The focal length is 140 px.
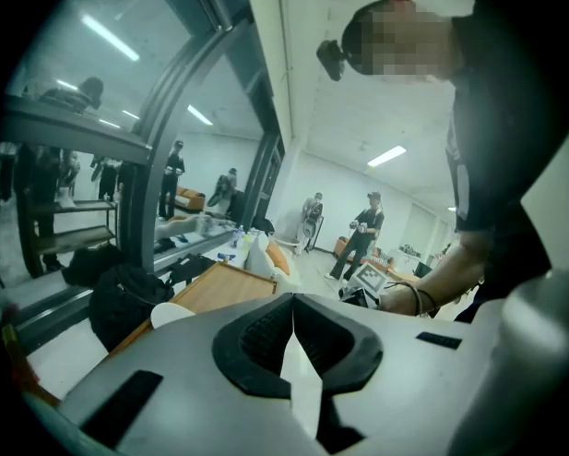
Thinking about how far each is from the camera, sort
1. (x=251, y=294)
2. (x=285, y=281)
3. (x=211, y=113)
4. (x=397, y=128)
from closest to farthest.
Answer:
(x=251, y=294), (x=285, y=281), (x=397, y=128), (x=211, y=113)

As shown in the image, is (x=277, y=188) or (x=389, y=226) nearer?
(x=277, y=188)

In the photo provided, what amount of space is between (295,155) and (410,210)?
4301 millimetres

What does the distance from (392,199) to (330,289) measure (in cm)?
375.7

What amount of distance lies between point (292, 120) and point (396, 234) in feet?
14.902

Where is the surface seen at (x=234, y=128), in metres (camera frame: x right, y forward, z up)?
(-1.583, 3.717, 3.110)

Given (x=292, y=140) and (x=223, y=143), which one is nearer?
(x=292, y=140)

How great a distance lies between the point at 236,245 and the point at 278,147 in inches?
77.17

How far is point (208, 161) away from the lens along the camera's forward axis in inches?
162.52

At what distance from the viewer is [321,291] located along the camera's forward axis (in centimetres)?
198.2

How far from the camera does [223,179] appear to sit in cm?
326.9

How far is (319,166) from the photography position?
3.890 m

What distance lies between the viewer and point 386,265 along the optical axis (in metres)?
3.364

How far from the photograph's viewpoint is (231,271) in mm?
565

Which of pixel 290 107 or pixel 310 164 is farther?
pixel 310 164

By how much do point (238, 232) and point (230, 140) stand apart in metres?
4.051

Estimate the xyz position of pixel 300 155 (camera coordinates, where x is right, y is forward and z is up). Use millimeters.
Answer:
(462, 3905, 2191)

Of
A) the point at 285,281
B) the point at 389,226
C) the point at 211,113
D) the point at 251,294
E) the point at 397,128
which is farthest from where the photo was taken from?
the point at 389,226

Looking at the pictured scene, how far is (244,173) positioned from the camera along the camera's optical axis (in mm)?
4075

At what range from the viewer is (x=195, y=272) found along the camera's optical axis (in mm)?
832

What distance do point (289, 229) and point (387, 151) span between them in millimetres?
3095

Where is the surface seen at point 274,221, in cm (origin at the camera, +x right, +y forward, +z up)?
(-23.3, 317.9, 15.9)

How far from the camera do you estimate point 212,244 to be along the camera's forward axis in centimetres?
133.4
